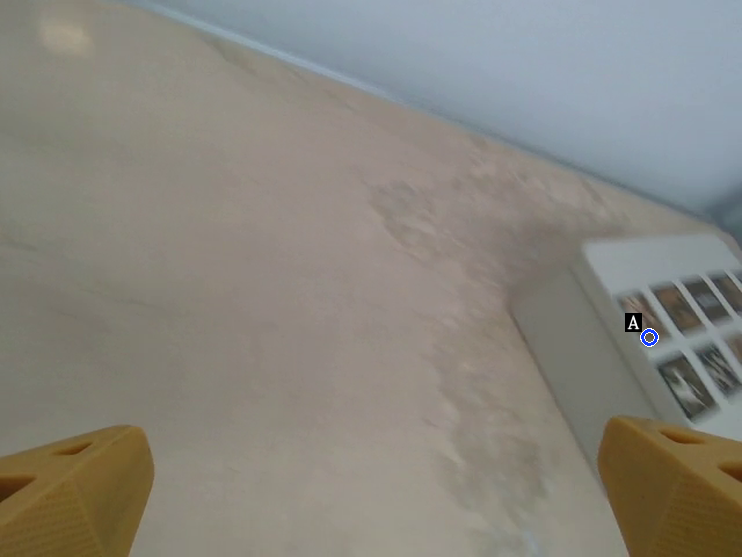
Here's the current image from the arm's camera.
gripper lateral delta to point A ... Right by 18.4 cm.
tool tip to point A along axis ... 17.9 cm.
